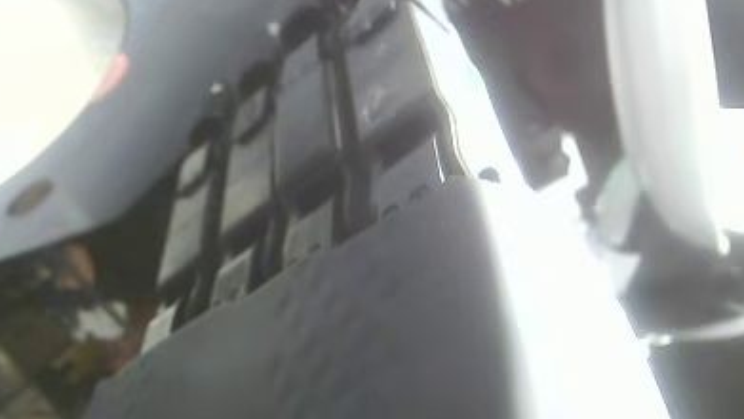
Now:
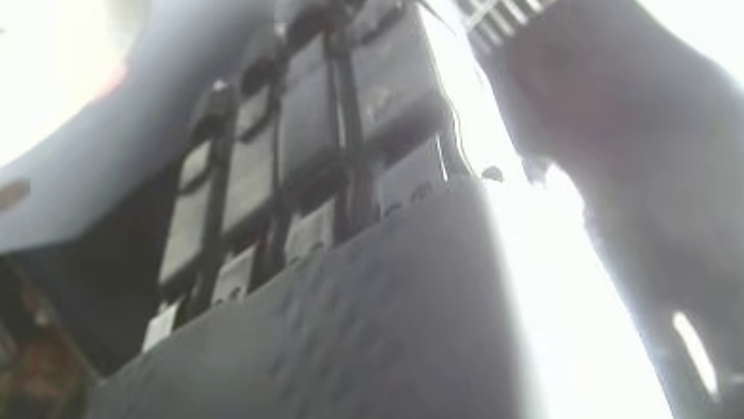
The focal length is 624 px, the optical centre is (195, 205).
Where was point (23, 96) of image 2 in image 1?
[16, 110]
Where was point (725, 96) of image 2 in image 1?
out of view
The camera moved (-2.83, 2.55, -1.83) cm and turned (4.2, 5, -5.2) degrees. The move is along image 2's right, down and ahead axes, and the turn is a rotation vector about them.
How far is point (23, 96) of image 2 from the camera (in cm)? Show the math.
Same point in image 1: (16, 110)
Lens distortion: small
With the camera's turn undone = (16, 110) rotated by (-4.2, -5, 5.2) degrees = (-35, 136)
Parallax in x = -35 - 23 = -58 px
Pixels from centre = -35 - 195 = -230 px
Depth = (focal length * move right - pixels from centre * move ahead) / parallax = (624 * (-2.83) - (-230) * (-1.83)) / (-58) = (-1765.92 - 420.9) / (-58) = -2186.82 / (-58) = 37.7 cm
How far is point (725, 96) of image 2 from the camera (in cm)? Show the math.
Same point in image 1: out of view, so can't triangulate
Estimated depth: about 50.3 cm
